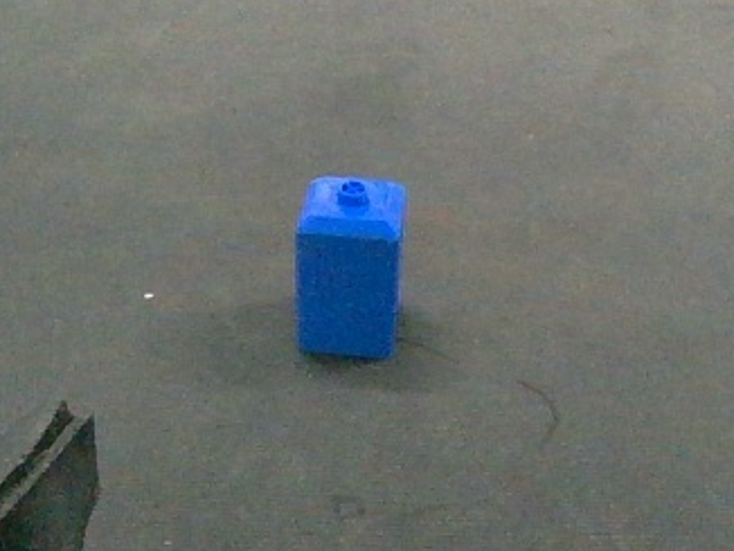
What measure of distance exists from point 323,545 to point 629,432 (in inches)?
5.57

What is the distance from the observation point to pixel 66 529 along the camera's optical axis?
9.7 centimetres

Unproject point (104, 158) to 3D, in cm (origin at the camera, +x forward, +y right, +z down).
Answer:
(58.9, -16.9, -7.6)

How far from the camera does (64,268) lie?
48.5 centimetres

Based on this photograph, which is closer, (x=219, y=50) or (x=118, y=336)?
(x=118, y=336)

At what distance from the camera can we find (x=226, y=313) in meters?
0.46

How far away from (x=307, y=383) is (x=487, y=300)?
0.11 meters

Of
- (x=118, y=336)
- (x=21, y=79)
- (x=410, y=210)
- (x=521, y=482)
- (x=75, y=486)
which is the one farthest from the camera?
(x=21, y=79)

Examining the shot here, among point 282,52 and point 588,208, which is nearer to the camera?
point 588,208

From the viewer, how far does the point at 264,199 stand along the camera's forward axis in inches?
21.58

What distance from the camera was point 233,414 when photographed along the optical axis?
1.306 ft

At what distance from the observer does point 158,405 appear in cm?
40.2

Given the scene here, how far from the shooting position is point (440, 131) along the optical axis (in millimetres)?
636

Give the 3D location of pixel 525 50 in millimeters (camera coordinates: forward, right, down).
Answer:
(774, 138, -196)

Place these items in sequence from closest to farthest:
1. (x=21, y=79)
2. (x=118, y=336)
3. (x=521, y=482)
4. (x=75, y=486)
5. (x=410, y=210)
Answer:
(x=75, y=486) → (x=521, y=482) → (x=118, y=336) → (x=410, y=210) → (x=21, y=79)

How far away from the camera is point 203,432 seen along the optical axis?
0.39 metres

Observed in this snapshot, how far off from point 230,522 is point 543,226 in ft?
0.87

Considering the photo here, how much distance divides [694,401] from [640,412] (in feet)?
0.09

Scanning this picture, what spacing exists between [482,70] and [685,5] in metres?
0.31

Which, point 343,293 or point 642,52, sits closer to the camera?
point 343,293

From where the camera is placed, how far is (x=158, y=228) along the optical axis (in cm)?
51.9

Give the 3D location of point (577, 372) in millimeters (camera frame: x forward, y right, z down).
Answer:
(424, 98, 45)

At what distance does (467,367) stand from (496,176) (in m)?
0.19
